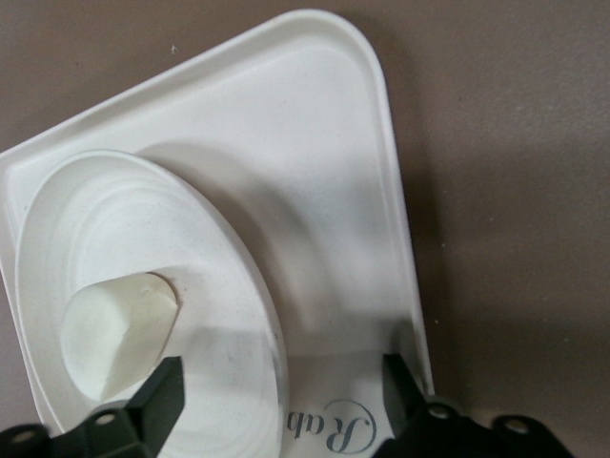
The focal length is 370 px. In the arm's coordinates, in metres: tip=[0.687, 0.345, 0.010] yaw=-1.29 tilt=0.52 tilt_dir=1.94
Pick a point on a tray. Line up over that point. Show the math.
Tray: at (274, 123)
Going straight down, the gripper lands at: (283, 364)
Gap right in the picture ~ -0.005 m
Gap up in the picture ~ 0.105 m
Picture right, in the arm's axes = (cos(yaw), sin(yaw)) = (cos(-1.29), sin(-1.29)) = (0.277, -0.961)
Picture up, in the arm's axes = (-sin(yaw), cos(yaw)) = (0.961, 0.277)
Move = gap right * picture right + gap up * picture up = -0.005 * (0.277, -0.961) + 0.105 * (0.961, 0.277) = (0.100, 0.034) m
Goal = tip + move = (0.687, 0.345) + (0.100, 0.034) = (0.787, 0.379) m
Length of the move = sqrt(0.100**2 + 0.034**2) = 0.106 m
Lined up already (within 0.02 m)? 0.106 >= 0.02, so no
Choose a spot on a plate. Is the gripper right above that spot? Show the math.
Plate: at (111, 215)
Going straight down, the gripper lands at: (283, 364)
Gap right in the picture ~ -0.115 m
Gap up in the picture ~ 0.061 m
Picture right, in the arm's axes = (cos(yaw), sin(yaw)) = (cos(-1.29), sin(-1.29)) = (0.277, -0.961)
Picture up, in the arm's axes = (-sin(yaw), cos(yaw)) = (0.961, 0.277)
Move = gap right * picture right + gap up * picture up = -0.115 * (0.277, -0.961) + 0.061 * (0.961, 0.277) = (0.027, 0.127) m
Goal = tip + move = (0.687, 0.345) + (0.027, 0.127) = (0.714, 0.472) m
Length of the move = sqrt(0.027**2 + 0.127**2) = 0.130 m
Lined up (within 0.02 m)? 0.130 >= 0.02, so no
